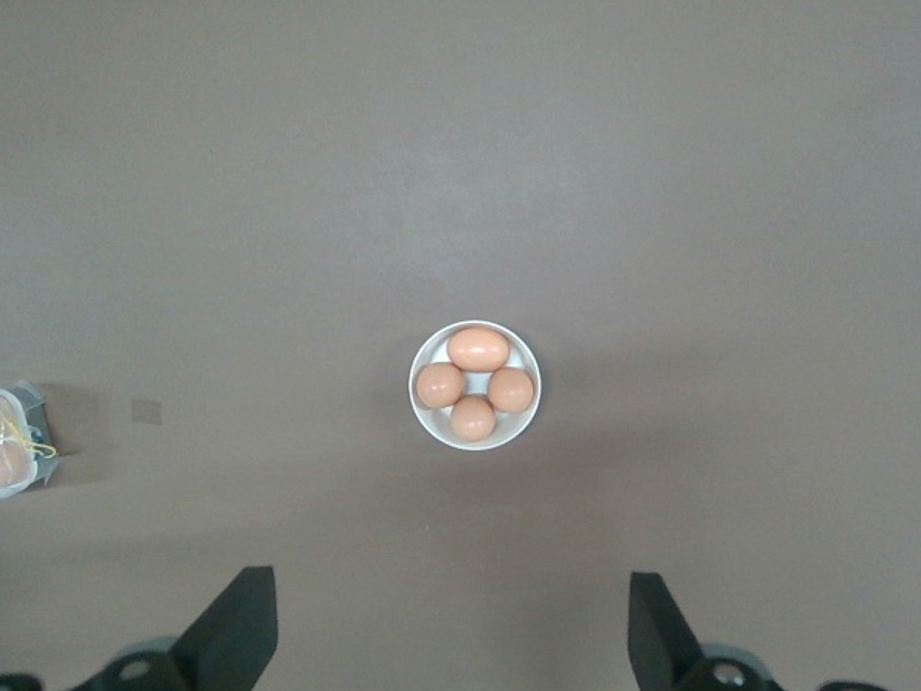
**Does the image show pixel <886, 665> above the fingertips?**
no

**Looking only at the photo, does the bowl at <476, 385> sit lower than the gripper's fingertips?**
no

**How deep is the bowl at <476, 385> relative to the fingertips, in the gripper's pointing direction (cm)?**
around 41.5 centimetres

